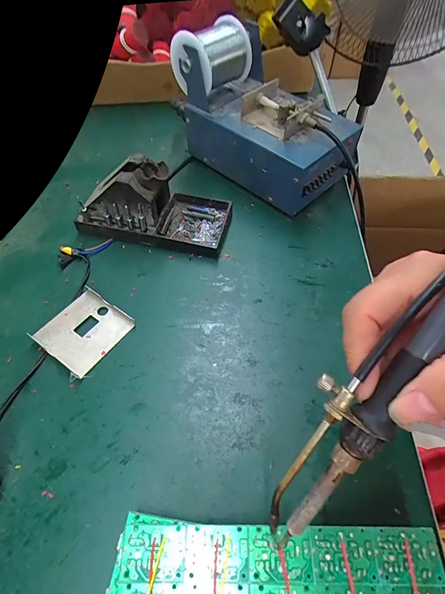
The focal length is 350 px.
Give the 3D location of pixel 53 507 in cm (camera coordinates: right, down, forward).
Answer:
(-11.8, 14.8, 24.3)

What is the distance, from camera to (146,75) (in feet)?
2.043

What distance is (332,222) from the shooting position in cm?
42.0

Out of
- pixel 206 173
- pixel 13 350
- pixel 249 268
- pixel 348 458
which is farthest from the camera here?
pixel 206 173

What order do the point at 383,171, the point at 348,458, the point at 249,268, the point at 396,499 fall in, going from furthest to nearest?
the point at 383,171, the point at 249,268, the point at 396,499, the point at 348,458

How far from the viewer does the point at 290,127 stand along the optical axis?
383mm

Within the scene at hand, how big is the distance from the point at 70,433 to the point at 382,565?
22.5 centimetres

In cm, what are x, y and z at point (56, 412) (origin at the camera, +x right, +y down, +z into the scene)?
(-13.5, 9.3, 28.1)

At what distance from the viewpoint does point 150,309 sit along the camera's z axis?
337 millimetres

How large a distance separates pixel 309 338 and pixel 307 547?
0.537 feet

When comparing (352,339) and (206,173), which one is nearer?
(352,339)

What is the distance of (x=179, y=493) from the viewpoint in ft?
0.816

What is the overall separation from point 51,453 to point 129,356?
93 millimetres

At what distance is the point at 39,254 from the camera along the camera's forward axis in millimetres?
385

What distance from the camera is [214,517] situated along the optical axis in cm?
24.1

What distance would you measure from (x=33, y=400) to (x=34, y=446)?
3.7cm

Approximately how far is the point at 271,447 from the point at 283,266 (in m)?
0.184

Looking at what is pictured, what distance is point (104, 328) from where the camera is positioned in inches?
12.73

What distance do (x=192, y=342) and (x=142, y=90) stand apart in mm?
552

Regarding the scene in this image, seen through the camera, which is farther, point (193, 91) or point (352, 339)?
point (193, 91)

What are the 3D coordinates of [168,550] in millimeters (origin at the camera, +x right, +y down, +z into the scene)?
(-30, 142, 194)

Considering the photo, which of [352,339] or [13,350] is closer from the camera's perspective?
[352,339]

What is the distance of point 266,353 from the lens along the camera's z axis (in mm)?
310
